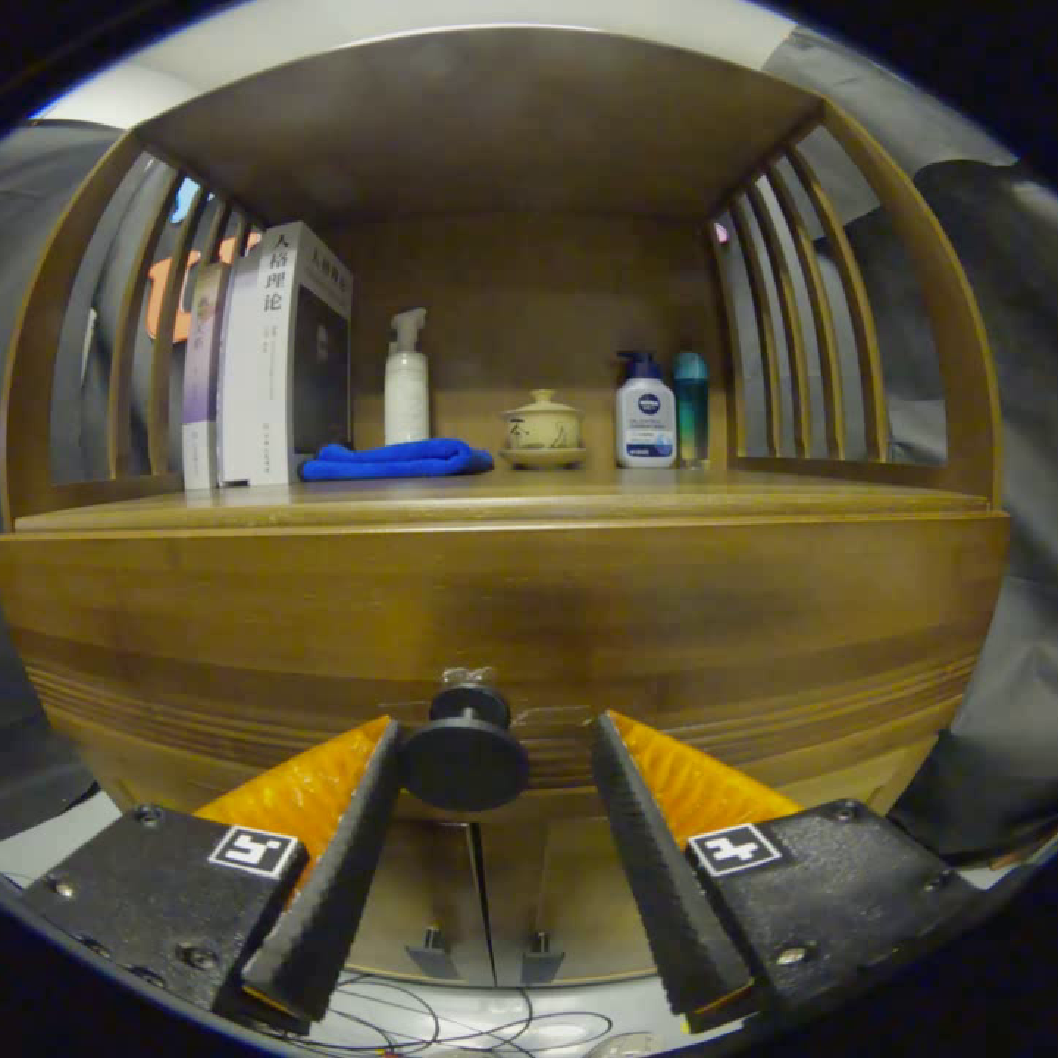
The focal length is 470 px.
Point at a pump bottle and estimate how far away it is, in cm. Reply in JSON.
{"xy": [644, 412], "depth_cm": 42.7}
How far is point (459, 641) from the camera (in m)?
0.14
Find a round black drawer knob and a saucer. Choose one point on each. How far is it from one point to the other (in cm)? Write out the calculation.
Round black drawer knob: at (463, 758), depth ≈ 11.3 cm
Saucer: at (545, 459), depth ≈ 39.9 cm
Offset across the image ≈ 15.2 cm
Depth offset = 39.9 - 11.3 = 28.6 cm
Total distance = sqrt(offset across the image^2 + depth offset^2) = sqrt(15.2^2 + 28.6^2) = 32.4 cm
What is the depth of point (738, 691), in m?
0.14
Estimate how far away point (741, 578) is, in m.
0.13
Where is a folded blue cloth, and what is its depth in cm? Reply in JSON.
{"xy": [396, 462], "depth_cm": 33.7}
